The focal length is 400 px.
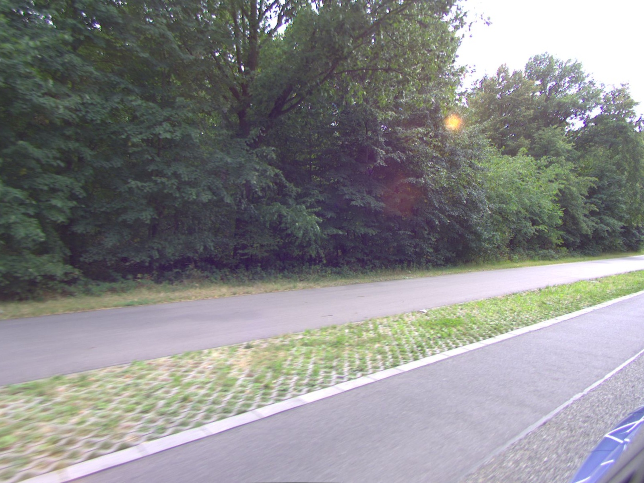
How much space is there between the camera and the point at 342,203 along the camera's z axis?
1567 cm

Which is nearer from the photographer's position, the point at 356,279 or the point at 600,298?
the point at 600,298

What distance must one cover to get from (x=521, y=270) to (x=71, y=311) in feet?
54.5

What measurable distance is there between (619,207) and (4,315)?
4183 cm

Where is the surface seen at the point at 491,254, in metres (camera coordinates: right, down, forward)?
(9.33, 0.71, 22.75)

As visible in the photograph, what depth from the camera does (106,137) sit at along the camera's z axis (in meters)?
10.9

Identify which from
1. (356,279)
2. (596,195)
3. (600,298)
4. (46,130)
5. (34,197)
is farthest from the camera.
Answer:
(596,195)

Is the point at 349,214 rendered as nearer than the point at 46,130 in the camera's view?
No

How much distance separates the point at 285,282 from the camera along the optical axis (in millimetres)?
11678

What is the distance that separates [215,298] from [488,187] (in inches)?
617

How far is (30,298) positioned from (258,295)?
15.9 feet

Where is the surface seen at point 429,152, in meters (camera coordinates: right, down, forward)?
(4.45, -3.57, 16.98)

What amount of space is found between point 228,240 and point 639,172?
41.9m

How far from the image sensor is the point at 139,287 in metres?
9.64

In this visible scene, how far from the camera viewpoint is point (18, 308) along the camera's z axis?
279 inches

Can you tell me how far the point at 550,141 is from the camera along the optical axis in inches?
1315

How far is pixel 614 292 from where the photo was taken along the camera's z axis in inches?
462

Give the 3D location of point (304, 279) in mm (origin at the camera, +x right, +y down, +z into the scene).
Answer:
(-602, 1196, 13165)

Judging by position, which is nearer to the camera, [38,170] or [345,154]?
[38,170]

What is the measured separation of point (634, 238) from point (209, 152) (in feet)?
175

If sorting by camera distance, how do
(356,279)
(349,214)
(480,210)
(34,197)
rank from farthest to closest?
(480,210) > (349,214) > (356,279) > (34,197)

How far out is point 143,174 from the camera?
11.2 meters

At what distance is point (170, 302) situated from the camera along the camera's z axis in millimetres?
8198
